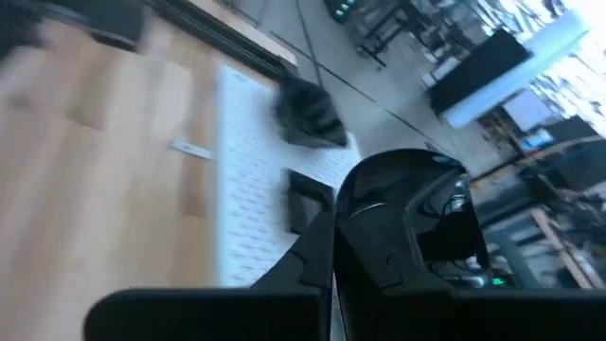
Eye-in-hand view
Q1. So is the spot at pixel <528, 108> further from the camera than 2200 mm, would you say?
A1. Yes.

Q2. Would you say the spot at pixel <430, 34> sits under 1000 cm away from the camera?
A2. Yes.

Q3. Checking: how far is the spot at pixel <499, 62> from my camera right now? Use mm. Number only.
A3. 4049

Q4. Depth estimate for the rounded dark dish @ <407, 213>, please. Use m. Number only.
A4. 0.139

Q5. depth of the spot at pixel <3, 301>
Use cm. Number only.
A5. 22.4

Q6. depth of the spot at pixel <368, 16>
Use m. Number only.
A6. 4.898

